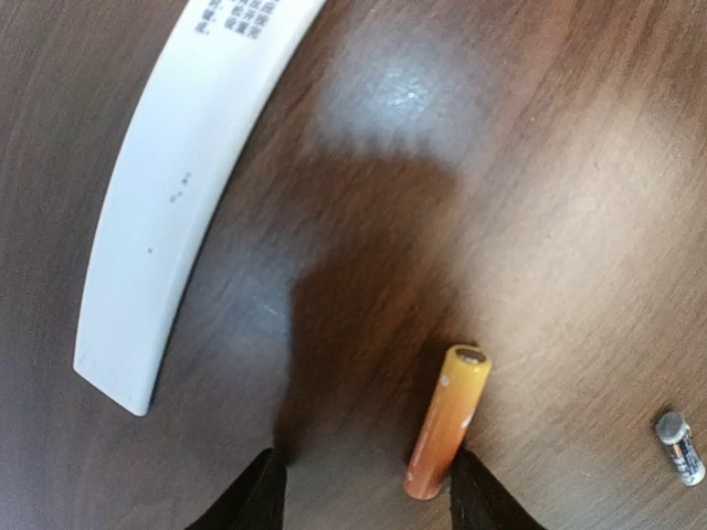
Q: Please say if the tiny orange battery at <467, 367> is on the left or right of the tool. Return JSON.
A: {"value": "right"}
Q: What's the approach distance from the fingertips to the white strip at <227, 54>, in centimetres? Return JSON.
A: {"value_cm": 1.5}
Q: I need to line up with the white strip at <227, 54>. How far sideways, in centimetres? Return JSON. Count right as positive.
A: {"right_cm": -3.0}
